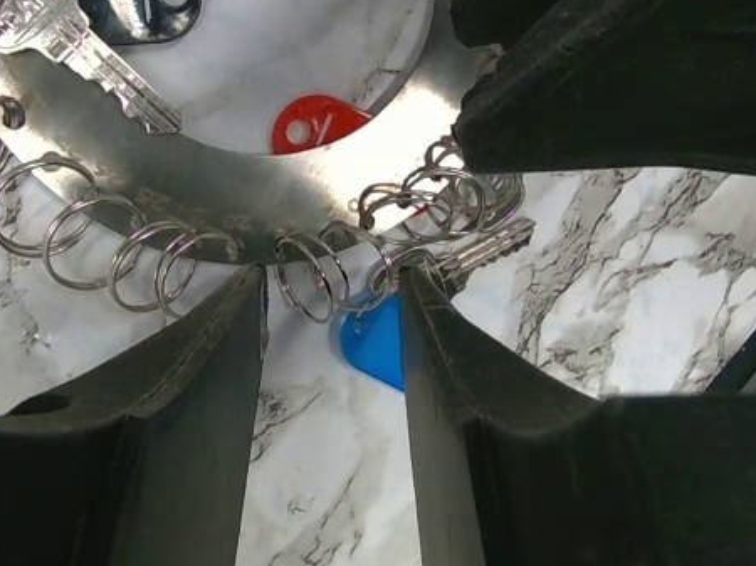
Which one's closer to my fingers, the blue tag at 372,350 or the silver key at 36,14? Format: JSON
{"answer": "blue tag"}
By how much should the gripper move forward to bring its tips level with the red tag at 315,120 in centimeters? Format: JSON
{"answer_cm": 3.9}
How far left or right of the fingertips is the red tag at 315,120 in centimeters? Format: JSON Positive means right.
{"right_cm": -0.5}
